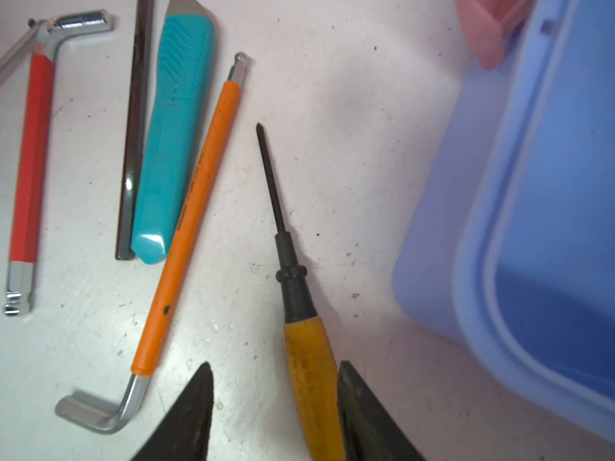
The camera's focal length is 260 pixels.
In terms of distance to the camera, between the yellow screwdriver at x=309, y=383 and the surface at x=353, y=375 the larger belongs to the yellow screwdriver at x=309, y=383.
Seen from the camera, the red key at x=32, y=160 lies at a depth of thirteen centimetres.
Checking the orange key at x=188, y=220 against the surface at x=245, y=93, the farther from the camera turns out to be the surface at x=245, y=93.
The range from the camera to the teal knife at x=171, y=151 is fourteen centimetres.
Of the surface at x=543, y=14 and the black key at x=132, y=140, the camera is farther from the black key at x=132, y=140.
